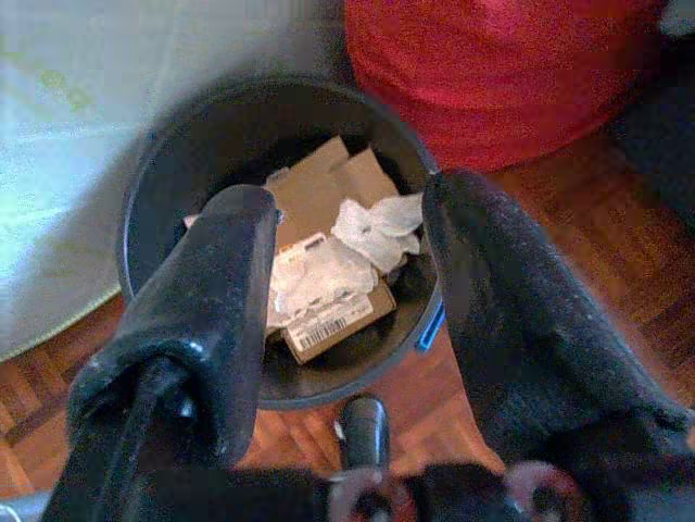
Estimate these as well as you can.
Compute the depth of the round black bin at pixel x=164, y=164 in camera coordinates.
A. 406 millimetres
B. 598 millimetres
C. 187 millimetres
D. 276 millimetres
A
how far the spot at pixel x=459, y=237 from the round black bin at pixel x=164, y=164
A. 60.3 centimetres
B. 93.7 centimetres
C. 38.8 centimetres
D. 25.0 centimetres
C
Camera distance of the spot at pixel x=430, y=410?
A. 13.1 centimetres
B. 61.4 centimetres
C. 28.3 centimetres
B
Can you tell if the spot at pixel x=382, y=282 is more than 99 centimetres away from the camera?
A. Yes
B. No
B
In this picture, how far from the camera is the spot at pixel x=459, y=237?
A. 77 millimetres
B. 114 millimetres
A
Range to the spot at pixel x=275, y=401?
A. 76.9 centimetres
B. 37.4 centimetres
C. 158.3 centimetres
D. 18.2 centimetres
B
